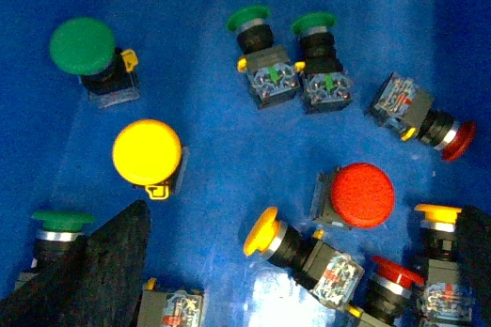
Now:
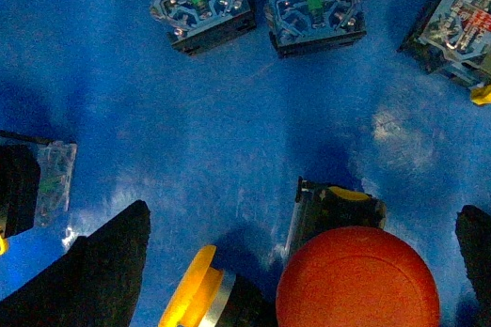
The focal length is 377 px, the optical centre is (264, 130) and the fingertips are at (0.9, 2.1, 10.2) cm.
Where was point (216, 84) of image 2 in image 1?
[273, 124]
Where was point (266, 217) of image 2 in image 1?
[297, 200]
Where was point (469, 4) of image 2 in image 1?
[396, 91]
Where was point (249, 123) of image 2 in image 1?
[289, 146]
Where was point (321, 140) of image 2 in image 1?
[327, 156]
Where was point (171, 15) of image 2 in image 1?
[261, 85]
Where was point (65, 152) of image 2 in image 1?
[187, 153]
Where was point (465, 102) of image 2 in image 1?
[398, 142]
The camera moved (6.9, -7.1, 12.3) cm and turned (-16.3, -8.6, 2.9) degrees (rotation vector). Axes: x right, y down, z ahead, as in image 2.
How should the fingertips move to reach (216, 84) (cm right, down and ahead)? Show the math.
Match in image 1: (273, 124)
Lens distortion: small
With the camera's turn undone = (273, 124) rotated by (16.3, 8.6, -2.9) degrees = (329, 10)
Parallax in x = 329 - 216 = 113 px
Pixels from centre = 329 - 264 = 65 px
Depth = (focal length × move right - pixels from centre × move ahead) / parallax = (377 × 6.9 - 65 × 12.3) / 113 = (2601.3 - 799.5) / 113 = 1801.8 / 113 = 15.9 cm
Right of the camera = (x - centre x) × depth / focal length = (216 - 264) × 15.9 / 377 = -2.0 cm
Down from the camera = (y - centre y) × depth / focal length = (84 - 130) × 15.9 / 377 = -1.9 cm
Offset = (right, down, depth) - fingertips = (-2.0, -1.9, 15.9) - (0.9, 2.1, 10.2) = (-2.9, -4.0, 5.7) cm
Between the fingers? no
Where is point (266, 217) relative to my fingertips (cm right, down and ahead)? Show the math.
Match in image 1: (297, 200)
Lens distortion: small
With the camera's turn undone = (297, 200) rotated by (16.3, 8.6, -2.9) degrees = (356, 89)
Parallax in y = 89 - 217 = -128 px
Pixels from centre = 89 - 130 = -41 px
Depth = (focal length × move down - pixels from centre × move ahead) / parallax = (377 × (-7.1) - (-41) × 12.3) / (-128) = (-2676.7 - (-504.3)) / (-128) = -2172.4 / (-128) = 17.0 cm
Right of the camera = (x - centre x) × depth / focal length = (266 - 264) × 17.0 / 377 = 0.1 cm
Down from the camera = (y - centre y) × depth / focal length = (217 - 130) × 17.0 / 377 = 3.9 cm
Offset = (right, down, depth) - fingertips = (0.1, 3.9, 17.0) - (0.9, 2.1, 10.2) = (-0.8, 1.8, 6.8) cm
Between the fingers? no
